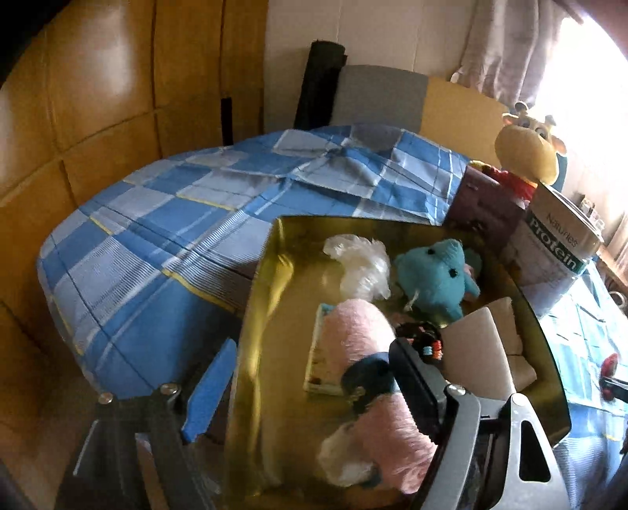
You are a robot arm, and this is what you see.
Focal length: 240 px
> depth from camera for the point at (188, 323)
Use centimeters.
roughly 21.1 cm
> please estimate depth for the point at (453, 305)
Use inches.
roughly 7.8 in
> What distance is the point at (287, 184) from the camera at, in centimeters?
roughly 42.2 cm
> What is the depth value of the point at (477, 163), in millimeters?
roughly 302 mm
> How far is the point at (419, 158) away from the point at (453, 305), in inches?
roughly 20.8 in
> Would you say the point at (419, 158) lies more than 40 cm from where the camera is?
yep
